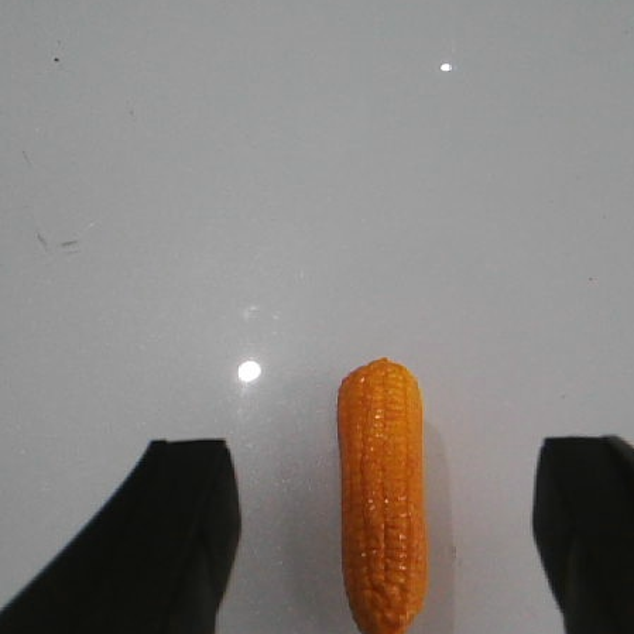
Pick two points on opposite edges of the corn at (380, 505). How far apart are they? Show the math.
Actual span ≈ 3.8 cm
Opposite edges: (342, 506), (423, 504)
Span in the image = √((423 − 342)² + (506 − 504)²) = 81 px
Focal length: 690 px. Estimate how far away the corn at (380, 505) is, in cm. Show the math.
Depth = focal length × actual span ÷ span in the image = 690 × 3.8 ÷ 81 = 32.4 cm
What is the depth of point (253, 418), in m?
0.396
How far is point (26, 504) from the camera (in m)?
0.376
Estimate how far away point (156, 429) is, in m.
0.397
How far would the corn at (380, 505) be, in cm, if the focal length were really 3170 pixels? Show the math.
Depth = focal length × actual span ÷ span in the image = 3170 × 3.8 ÷ 81 = 148.7 cm
